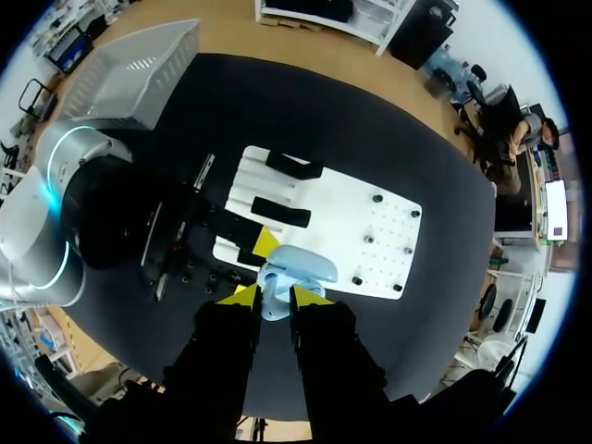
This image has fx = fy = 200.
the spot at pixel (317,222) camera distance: 25.5 cm
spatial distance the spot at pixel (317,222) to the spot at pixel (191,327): 24.5 cm
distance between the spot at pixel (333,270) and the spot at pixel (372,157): 22.4 cm
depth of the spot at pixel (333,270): 12.0 cm
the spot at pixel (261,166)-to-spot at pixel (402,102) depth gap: 83.0 cm
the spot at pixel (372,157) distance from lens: 27.3 cm
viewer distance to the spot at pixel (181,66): 23.8 cm
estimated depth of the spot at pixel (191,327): 23.8 cm
